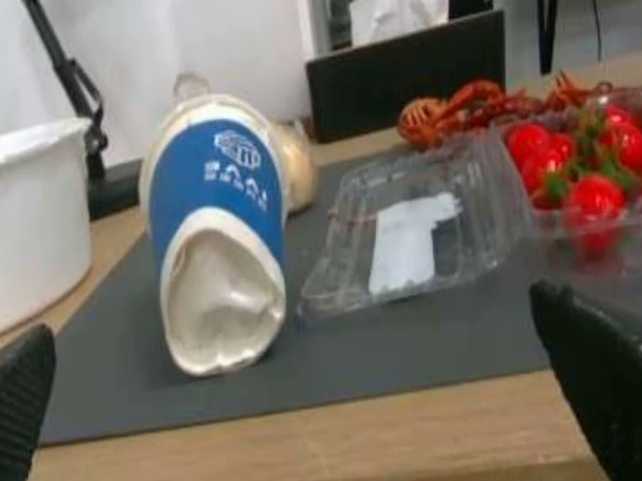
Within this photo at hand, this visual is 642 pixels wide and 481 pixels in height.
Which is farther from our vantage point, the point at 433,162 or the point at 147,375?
the point at 433,162

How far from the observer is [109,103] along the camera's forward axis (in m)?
0.843

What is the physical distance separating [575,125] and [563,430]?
0.884 feet

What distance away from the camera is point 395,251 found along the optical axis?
34.6cm

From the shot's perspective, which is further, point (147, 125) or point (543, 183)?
point (147, 125)

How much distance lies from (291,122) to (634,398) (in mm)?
729

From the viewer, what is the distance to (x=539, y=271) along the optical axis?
28.0 centimetres

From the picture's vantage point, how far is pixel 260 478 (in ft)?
0.666

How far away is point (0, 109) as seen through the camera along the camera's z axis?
2.795ft

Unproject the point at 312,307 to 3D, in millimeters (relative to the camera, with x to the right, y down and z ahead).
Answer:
(-5, 26, 292)

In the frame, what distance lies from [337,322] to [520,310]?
0.084m

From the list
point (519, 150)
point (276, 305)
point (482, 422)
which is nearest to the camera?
point (482, 422)

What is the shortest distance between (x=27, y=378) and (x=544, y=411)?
174 mm

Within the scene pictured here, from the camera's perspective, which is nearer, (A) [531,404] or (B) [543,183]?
(A) [531,404]

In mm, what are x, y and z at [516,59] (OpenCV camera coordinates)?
(861, -603, 2745)

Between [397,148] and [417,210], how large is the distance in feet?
0.750

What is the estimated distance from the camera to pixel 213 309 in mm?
258

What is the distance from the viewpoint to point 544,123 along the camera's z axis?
433 millimetres

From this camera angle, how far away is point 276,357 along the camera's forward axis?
274mm

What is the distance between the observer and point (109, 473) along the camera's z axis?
0.220 meters

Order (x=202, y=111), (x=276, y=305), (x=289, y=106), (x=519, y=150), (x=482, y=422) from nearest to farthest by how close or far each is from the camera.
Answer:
(x=482, y=422) < (x=276, y=305) < (x=202, y=111) < (x=519, y=150) < (x=289, y=106)

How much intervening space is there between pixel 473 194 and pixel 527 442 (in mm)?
180

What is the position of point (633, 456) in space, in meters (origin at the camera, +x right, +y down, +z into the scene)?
(0.048, 0.026, 0.096)
